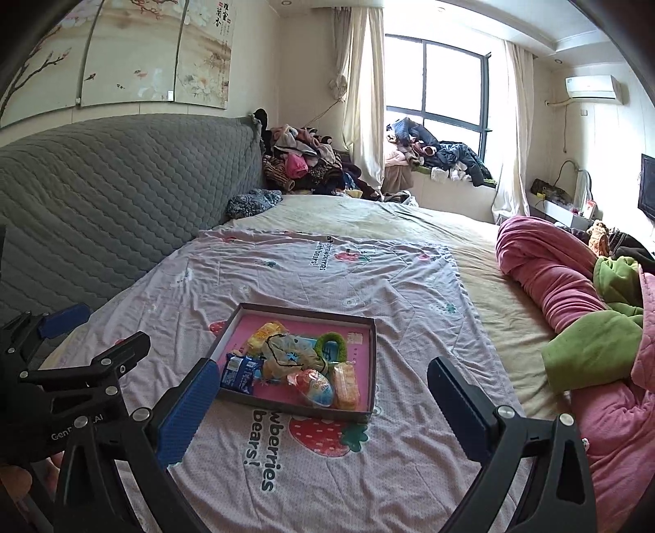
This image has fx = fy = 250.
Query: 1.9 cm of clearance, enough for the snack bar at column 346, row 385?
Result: No
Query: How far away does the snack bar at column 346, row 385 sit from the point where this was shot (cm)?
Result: That's 38.1 cm.
